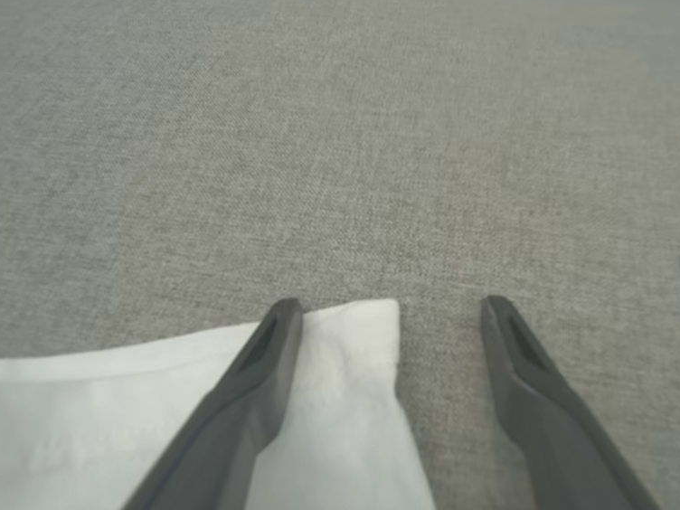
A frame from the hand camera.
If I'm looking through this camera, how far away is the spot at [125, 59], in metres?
About 0.161 m
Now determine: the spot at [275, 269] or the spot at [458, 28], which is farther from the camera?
The spot at [458, 28]
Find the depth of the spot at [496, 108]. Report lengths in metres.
About 0.126 m
